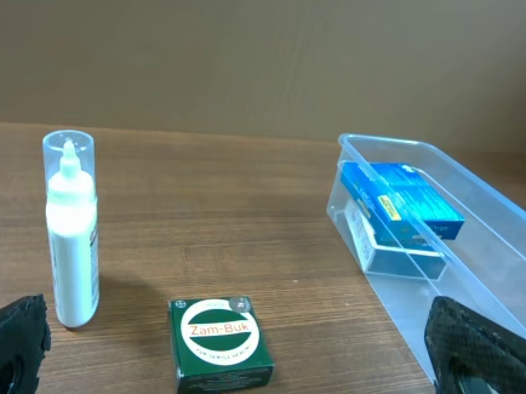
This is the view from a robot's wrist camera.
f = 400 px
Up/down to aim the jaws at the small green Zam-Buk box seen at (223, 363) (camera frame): down
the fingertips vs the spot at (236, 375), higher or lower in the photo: higher
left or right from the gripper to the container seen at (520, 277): right
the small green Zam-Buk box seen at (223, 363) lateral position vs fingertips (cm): left: 1.0
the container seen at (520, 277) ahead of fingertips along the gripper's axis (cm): 21.0
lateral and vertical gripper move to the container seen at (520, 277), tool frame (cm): right: 25.7, then down: 16.7
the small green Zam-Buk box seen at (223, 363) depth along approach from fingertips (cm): 10.6
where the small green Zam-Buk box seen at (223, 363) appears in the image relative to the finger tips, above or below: below
